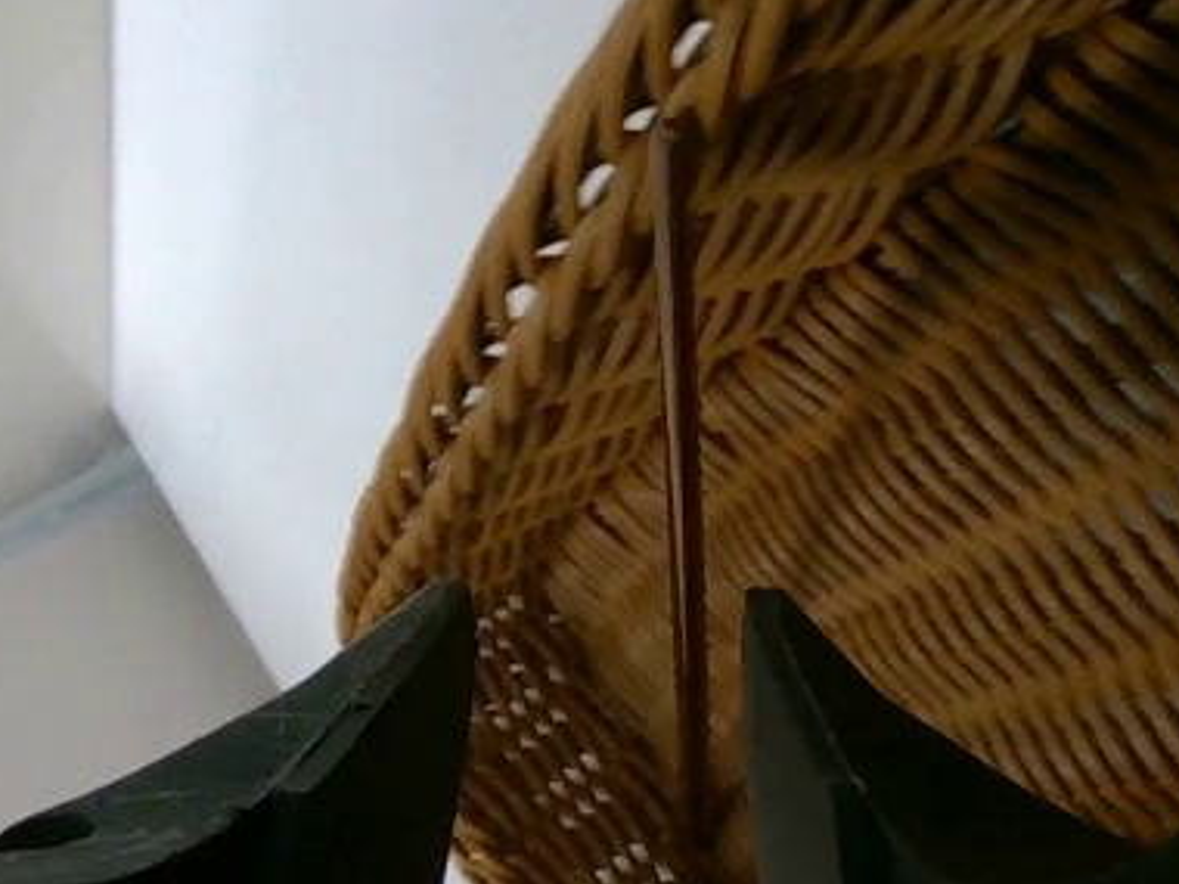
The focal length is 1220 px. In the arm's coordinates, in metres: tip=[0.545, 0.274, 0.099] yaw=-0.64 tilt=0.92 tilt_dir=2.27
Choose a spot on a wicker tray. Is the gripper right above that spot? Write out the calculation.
Wicker tray: at (1143, 75)
Going straight down, the gripper lands at: (948, 420)
Error right in the picture ≈ 0.016 m
Error up in the picture ≈ 0.058 m
Picture right, in the arm's axes = (cos(yaw), sin(yaw)) = (cos(-0.64), sin(-0.64)) = (0.802, -0.597)
Picture up, in the arm's axes = (-sin(yaw), cos(yaw)) = (0.597, 0.802)
Move = error right * picture right + error up * picture up = 0.016 * (0.802, -0.597) + 0.058 * (0.597, 0.802) = (0.047, 0.037) m
Goal = tip + move = (0.545, 0.274) + (0.047, 0.037) = (0.592, 0.311) m
Distance to move = sqrt(0.047^2 + 0.037^2) = 0.060 m
Lined up (within 0.02 m)? 0.060 >= 0.02, so no
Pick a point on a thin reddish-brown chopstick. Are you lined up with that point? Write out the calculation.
Thin reddish-brown chopstick: at (674, 147)
Going straight down, the gripper lands at: (948, 420)
Error right in the picture ≈ -0.005 m
Error up in the picture ≈ 0.055 m
Picture right, in the arm's axes = (cos(yaw), sin(yaw)) = (cos(-0.64), sin(-0.64)) = (0.802, -0.597)
Picture up, in the arm's axes = (-sin(yaw), cos(yaw)) = (0.597, 0.802)
Move = error right * picture right + error up * picture up = -0.005 * (0.802, -0.597) + 0.055 * (0.597, 0.802) = (0.029, 0.047) m
Goal = tip + move = (0.545, 0.274) + (0.029, 0.047) = (0.574, 0.321) m
Distance to move = sqrt(0.029^2 + 0.047^2) = 0.055 m
Lined up (within 0.02 m)? 0.055 >= 0.02, so no
